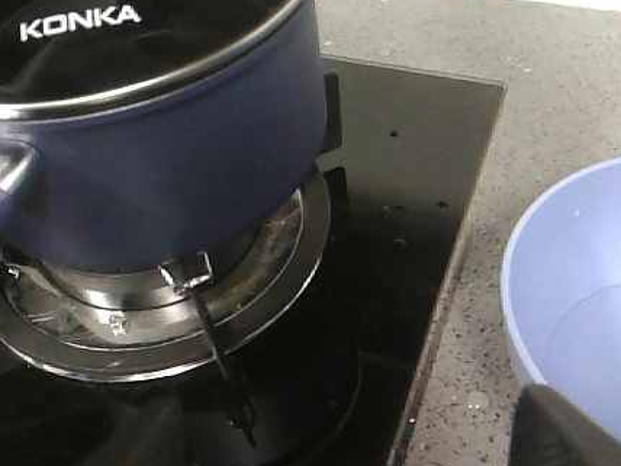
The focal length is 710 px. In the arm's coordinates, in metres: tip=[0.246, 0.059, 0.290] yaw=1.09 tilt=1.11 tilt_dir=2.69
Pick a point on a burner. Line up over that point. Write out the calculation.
Burner: pixel (83, 325)
Spot straight below the gripper: below the image
Gap right in the image ≈ -0.129 m
Gap up in the image ≈ 0.140 m
Image right, in the arm's axes = (cos(yaw), sin(yaw)) = (cos(1.09), sin(1.09)) = (0.462, 0.887)
Image up, in the arm's axes = (-sin(yaw), cos(yaw)) = (-0.887, 0.462)
Move = gap right * image right + gap up * image up = -0.129 * (0.462, 0.887) + 0.140 * (-0.887, 0.462) = (-0.184, -0.050) m
Goal = tip + move = (0.246, 0.059) + (-0.184, -0.050) = (0.062, 0.009) m
Distance to move = sqrt((-0.184)^2 + (-0.050)^2) = 0.191 m
Lined up already (within 0.02 m)? 0.191 >= 0.02, so no
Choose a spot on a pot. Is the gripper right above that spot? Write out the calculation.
Pot: pixel (119, 13)
Spot straight below the gripper: below the image
Gap right in the image ≈ -0.071 m
Gap up in the image ≈ 0.154 m
Image right, in the arm's axes = (cos(yaw), sin(yaw)) = (cos(1.09), sin(1.09)) = (0.462, 0.887)
Image up, in the arm's axes = (-sin(yaw), cos(yaw)) = (-0.887, 0.462)
Move = gap right * image right + gap up * image up = -0.071 * (0.462, 0.887) + 0.154 * (-0.887, 0.462) = (-0.169, 0.008) m
Goal = tip + move = (0.246, 0.059) + (-0.169, 0.008) = (0.077, 0.067) m
Distance to move = sqrt((-0.169)^2 + 0.008^2) = 0.169 m
Lined up (within 0.02 m)? 0.169 >= 0.02, so no
